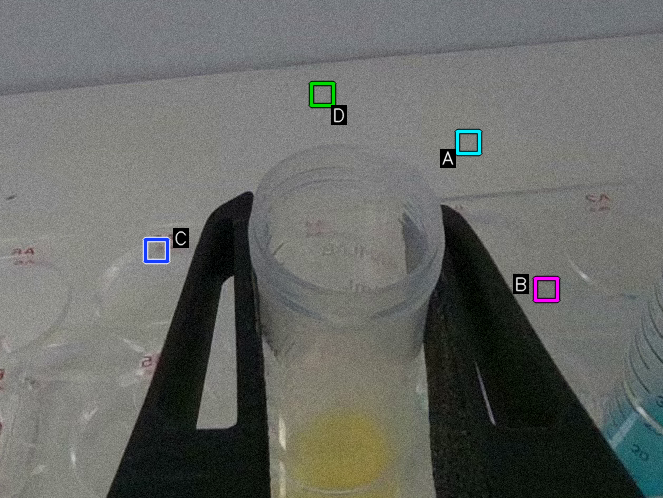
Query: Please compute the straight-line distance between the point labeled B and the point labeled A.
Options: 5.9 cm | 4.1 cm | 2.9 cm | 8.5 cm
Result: 8.5 cm
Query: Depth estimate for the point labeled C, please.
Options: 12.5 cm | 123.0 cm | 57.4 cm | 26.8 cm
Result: 26.8 cm
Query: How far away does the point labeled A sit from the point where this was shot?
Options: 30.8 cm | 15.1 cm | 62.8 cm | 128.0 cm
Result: 30.8 cm
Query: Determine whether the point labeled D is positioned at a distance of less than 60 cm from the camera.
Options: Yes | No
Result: Yes
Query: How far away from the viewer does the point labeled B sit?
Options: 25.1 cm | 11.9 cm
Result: 25.1 cm
